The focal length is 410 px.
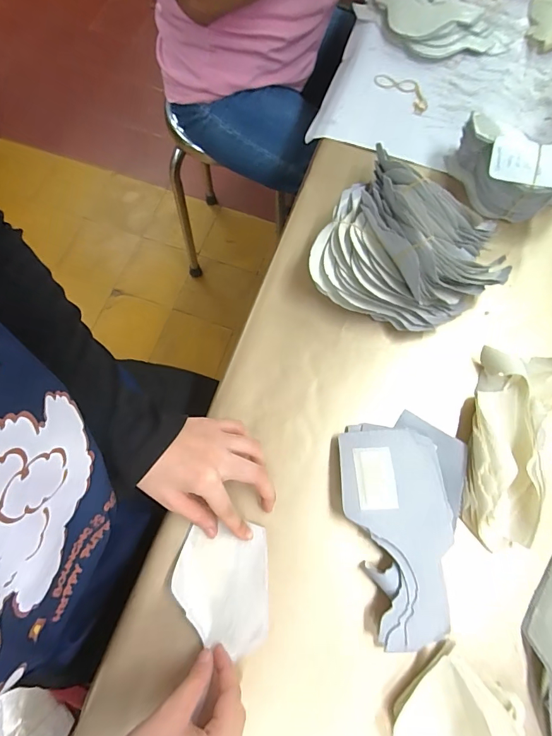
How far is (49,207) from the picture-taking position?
1288mm

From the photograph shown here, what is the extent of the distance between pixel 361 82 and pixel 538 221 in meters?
0.285

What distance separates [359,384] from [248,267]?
34.37 inches

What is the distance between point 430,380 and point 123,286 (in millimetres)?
1046

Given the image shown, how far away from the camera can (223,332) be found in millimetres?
1166

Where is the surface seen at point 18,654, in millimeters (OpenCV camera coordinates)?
(-170, 188, 269)

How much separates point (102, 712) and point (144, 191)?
4.224 ft

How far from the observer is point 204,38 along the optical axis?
0.605m

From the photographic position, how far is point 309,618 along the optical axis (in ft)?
1.200

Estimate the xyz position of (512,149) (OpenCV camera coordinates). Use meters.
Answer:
(0.241, -0.223, 0.416)

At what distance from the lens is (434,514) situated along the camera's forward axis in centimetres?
36.9

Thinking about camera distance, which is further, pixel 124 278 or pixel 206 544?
pixel 124 278

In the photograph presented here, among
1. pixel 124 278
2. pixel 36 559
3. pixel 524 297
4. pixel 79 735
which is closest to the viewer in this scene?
pixel 36 559

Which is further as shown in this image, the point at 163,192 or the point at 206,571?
the point at 163,192

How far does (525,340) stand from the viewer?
17.27 inches

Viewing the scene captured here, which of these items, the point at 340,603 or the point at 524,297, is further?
the point at 524,297

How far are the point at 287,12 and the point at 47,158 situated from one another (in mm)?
1072

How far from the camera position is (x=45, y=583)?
288 mm

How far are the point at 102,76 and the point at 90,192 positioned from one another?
466 millimetres

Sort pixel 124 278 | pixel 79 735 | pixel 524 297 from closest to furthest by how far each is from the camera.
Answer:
1. pixel 79 735
2. pixel 524 297
3. pixel 124 278

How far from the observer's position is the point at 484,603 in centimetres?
36.6

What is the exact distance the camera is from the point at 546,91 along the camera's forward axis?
20.64 inches

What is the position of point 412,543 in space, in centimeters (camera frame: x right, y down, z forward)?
(11.9, 15.4, 35.7)
